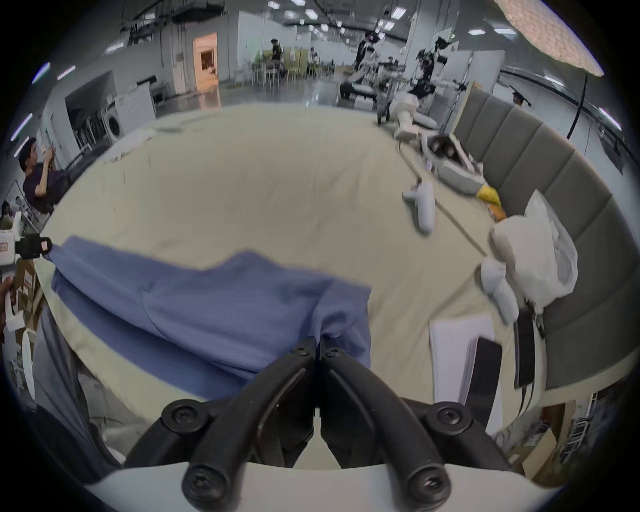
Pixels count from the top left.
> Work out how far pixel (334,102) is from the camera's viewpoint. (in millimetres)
Maybe 2581 mm.
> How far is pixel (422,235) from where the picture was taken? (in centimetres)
30.2 cm from the camera.
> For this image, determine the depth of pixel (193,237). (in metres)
That's 0.248 m.
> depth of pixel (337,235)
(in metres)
Looks like 0.279 m.
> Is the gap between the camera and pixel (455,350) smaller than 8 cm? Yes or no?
No.
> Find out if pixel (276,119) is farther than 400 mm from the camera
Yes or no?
Yes.
